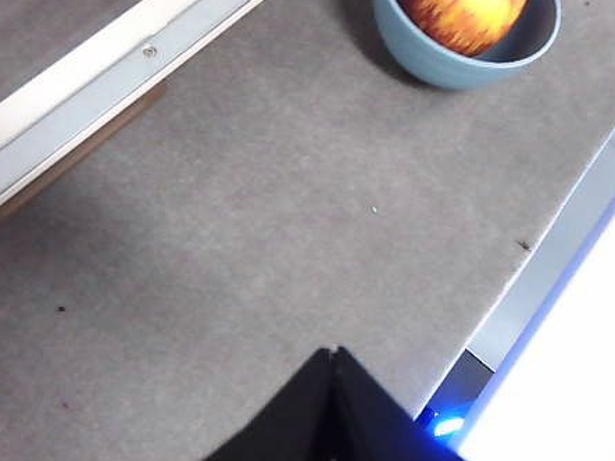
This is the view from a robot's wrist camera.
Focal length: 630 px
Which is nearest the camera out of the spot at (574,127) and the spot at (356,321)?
the spot at (356,321)
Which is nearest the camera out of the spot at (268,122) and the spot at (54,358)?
the spot at (54,358)
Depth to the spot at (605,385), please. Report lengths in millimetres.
373 mm
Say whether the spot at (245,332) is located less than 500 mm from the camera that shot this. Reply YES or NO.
YES
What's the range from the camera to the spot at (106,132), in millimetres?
371 mm
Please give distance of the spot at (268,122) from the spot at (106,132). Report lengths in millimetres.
95 mm
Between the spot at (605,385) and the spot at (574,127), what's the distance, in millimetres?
176 mm
